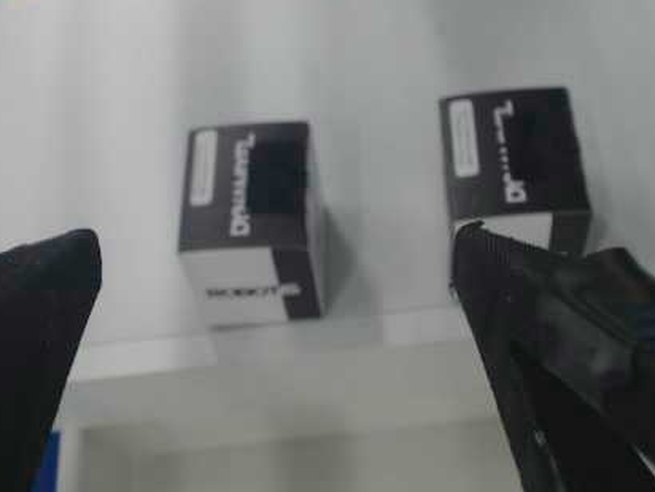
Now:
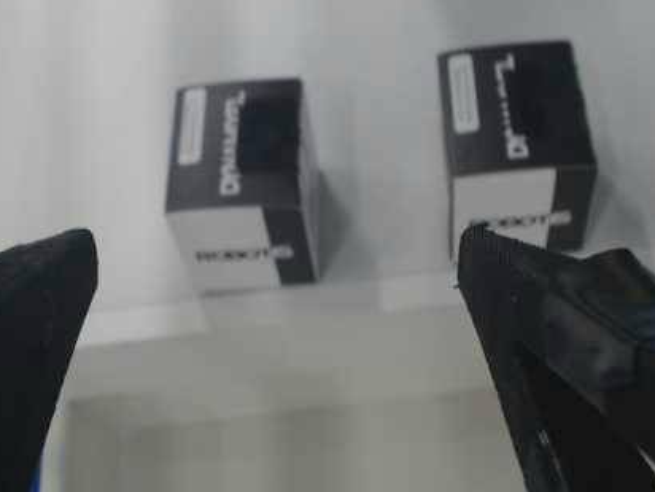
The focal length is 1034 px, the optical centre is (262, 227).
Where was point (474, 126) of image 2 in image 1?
[474, 170]
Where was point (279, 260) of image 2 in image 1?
[286, 297]
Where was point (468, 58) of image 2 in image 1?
[468, 103]
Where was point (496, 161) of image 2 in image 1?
[495, 205]
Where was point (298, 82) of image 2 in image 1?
[305, 125]
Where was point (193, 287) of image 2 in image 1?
[204, 322]
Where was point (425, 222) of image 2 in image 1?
[427, 259]
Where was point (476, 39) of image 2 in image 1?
[476, 85]
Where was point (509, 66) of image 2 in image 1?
[508, 111]
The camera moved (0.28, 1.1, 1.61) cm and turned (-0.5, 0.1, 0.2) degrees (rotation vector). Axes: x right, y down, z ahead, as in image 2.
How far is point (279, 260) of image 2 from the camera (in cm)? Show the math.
In image 1: (286, 297)
Lens distortion: small
Corrected for the turn = (286, 297) rotated by (0.5, -0.1, -0.2) degrees = (284, 288)
Disparity in y = 288 - 260 = 28 px
Pixels from centre = 288 - 227 = 61 px
Depth = (focal length * move down - pixels from centre * move ahead) / disparity = (1034 * 1.1 - 61 * 1.61) / 28 = (1137.4 - 98.21) / 28 = 1039.19 / 28 = 37.1 cm
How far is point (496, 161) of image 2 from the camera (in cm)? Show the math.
In image 1: (495, 205)
Lens distortion: small
Corrected for the turn = (495, 205) rotated by (0.5, -0.1, -0.2) degrees = (493, 195)
Disparity in y = 195 - 161 = 34 px
Pixels from centre = 195 - 227 = -32 px
Depth = (focal length * move down - pixels from centre * move ahead) / disparity = (1034 * 1.1 - (-32) * 1.61) / 34 = (1137.4 - (-51.52)) / 34 = 1188.92 / 34 = 35.0 cm
